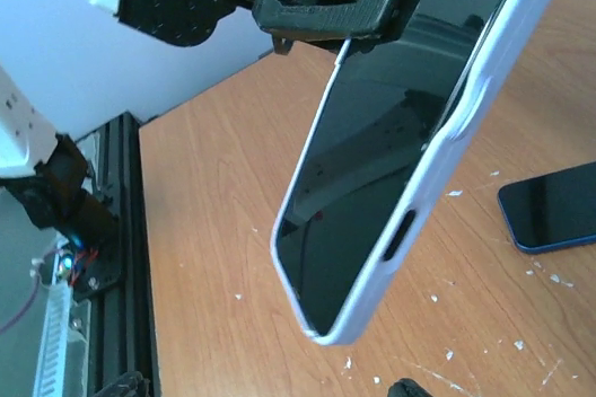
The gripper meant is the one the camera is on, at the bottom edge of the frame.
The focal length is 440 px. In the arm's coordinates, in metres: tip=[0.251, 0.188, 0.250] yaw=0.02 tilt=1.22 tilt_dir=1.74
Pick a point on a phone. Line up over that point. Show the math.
Phone: pixel (573, 205)
Where the gripper would land: below the image
Offset right in the image ~ 0.160 m
Offset up in the image ~ 0.203 m
Image right, in the arm's axes = (cos(yaw), sin(yaw)) = (cos(0.02), sin(0.02)) = (1.000, 0.020)
Image up, in the arm's axes = (-sin(yaw), cos(yaw)) = (-0.020, 1.000)
Move = offset right * image right + offset up * image up = 0.160 * (1.000, 0.020) + 0.203 * (-0.020, 1.000) = (0.156, 0.206) m
Target = tip + move = (0.251, 0.188) + (0.156, 0.206) = (0.407, 0.394) m
Length of the move = sqrt(0.156**2 + 0.206**2) = 0.258 m
Lined up before the move (within 0.02 m)? 0.258 >= 0.02, so no
